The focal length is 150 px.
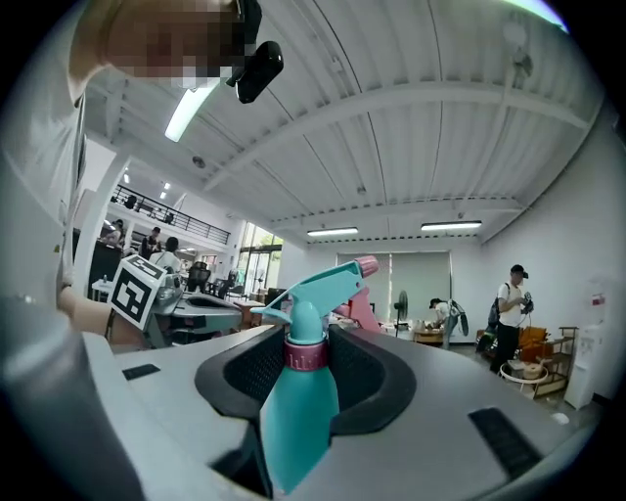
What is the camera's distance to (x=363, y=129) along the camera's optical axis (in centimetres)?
124.2

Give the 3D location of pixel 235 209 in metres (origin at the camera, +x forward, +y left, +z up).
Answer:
(2.901, 1.653, 0.895)

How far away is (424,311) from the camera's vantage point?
3.23m

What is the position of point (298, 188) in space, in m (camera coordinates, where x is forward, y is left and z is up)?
(2.409, 0.233, 1.082)

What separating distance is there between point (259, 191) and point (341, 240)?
296.0 centimetres

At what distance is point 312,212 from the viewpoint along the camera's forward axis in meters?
3.19

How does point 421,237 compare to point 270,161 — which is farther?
point 421,237

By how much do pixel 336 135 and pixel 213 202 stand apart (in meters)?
2.51

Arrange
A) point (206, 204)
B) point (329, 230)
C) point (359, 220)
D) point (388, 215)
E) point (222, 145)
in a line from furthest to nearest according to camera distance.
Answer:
point (206, 204) → point (329, 230) → point (359, 220) → point (388, 215) → point (222, 145)

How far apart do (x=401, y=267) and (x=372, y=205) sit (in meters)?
2.28

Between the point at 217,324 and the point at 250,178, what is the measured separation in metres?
2.59

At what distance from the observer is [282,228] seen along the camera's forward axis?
3.64 meters

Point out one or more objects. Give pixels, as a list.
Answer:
- bottle [295, 402]

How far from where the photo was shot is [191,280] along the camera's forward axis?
2.46m

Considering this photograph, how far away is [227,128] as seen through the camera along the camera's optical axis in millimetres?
1314

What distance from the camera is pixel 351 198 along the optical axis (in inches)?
97.67

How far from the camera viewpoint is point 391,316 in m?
3.60

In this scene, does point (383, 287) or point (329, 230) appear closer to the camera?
point (329, 230)
